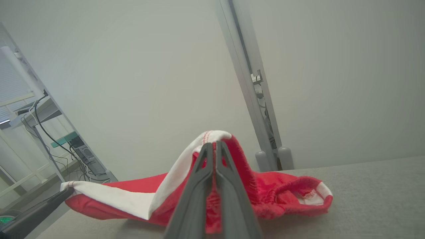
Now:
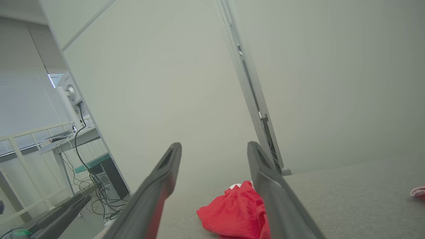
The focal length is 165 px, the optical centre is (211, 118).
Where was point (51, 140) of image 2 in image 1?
[17, 113]
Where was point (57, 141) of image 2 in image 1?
[23, 114]
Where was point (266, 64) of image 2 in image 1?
out of view
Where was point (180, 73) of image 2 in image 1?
[132, 15]
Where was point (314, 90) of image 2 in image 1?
[340, 34]
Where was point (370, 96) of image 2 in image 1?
out of view
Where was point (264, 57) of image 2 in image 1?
out of view
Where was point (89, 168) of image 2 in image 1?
[68, 141]
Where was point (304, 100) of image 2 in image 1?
[321, 51]
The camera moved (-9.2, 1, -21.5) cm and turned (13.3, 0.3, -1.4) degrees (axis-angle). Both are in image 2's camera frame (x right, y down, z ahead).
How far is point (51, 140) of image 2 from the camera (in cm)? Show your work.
Match in image 1: (17, 113)
Lens distortion: too large to triangulate
Depth ≈ 125.6 cm
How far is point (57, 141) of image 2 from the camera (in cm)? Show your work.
Match in image 1: (23, 114)
Lens distortion: too large to triangulate
Depth ≈ 122.0 cm
